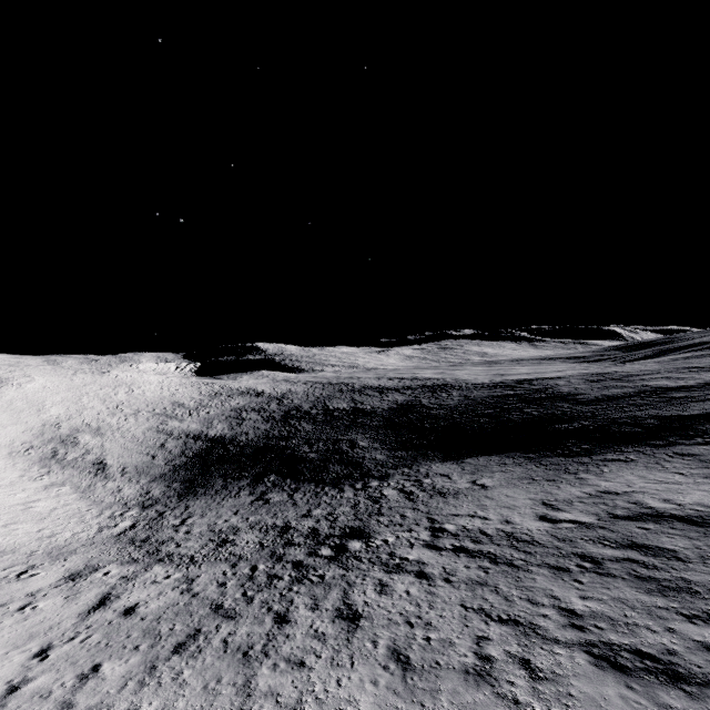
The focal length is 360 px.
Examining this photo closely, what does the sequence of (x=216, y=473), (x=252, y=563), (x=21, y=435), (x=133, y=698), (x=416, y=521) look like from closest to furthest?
(x=133, y=698) → (x=252, y=563) → (x=416, y=521) → (x=216, y=473) → (x=21, y=435)

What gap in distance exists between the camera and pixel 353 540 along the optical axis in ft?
57.2

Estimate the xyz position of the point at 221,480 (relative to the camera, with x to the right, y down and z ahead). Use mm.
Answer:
(-14674, 13822, 38969)

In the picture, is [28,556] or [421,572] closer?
[421,572]

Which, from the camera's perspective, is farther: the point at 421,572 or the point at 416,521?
the point at 416,521

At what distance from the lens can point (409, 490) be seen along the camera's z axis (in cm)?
2512

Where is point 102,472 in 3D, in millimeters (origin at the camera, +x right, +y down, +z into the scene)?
(-31526, 14620, 44344)

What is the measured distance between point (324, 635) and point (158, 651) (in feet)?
15.4

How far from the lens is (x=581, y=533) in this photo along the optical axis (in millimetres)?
13117

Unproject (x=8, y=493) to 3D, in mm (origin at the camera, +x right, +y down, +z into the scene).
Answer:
(-34546, 13763, 35375)

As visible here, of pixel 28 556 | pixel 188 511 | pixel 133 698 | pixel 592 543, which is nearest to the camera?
pixel 133 698

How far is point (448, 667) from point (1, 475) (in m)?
52.6

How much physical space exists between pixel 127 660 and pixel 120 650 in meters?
0.88

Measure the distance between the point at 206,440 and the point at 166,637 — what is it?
4753 centimetres

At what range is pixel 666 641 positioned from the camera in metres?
7.07

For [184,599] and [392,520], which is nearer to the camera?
[184,599]

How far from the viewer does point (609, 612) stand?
27.2 ft

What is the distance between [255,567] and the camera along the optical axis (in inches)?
628

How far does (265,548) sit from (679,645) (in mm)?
16671

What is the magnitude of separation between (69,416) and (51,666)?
6141 cm

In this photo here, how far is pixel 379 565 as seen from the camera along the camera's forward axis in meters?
13.8

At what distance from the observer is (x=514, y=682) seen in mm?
6652

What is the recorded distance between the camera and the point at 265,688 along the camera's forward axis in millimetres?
7562
